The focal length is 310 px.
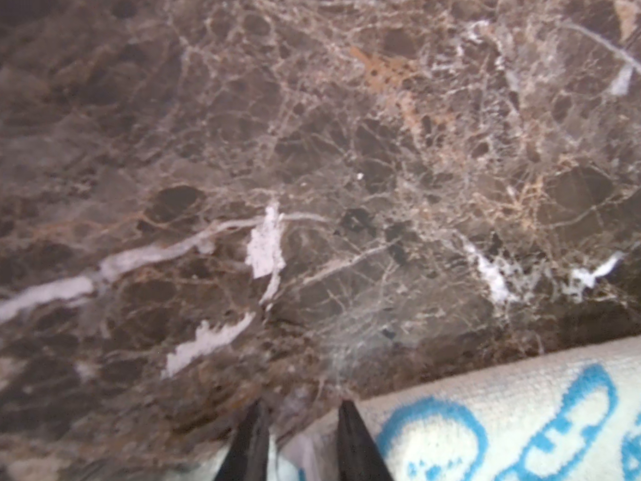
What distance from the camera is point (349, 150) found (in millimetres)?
101

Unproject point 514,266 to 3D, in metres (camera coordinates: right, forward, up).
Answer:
(0.073, 0.122, -0.009)

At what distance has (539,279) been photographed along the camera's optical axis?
126mm

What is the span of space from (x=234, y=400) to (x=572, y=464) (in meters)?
0.125

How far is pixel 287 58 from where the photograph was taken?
0.095 m

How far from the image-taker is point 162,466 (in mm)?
89

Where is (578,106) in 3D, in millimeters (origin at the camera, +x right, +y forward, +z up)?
(99, 127, 48)

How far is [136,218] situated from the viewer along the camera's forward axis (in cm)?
8.5

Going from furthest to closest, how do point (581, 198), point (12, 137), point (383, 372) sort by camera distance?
point (581, 198) → point (383, 372) → point (12, 137)

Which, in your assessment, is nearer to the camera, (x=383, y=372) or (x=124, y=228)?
(x=124, y=228)

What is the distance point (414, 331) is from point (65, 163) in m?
0.117

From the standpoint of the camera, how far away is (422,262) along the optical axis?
0.111 m

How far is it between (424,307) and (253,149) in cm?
7.6

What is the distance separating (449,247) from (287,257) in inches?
2.29

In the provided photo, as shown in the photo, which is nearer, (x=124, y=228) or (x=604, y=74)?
(x=124, y=228)

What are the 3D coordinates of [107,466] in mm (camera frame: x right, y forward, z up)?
(-61, 85, -61)

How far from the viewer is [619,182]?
135 millimetres

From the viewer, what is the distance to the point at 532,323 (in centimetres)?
12.6

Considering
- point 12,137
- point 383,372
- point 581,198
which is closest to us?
point 12,137

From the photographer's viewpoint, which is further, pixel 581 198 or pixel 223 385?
pixel 581 198

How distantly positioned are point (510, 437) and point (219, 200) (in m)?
0.119

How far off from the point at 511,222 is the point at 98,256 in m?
0.138

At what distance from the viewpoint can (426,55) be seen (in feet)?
0.353
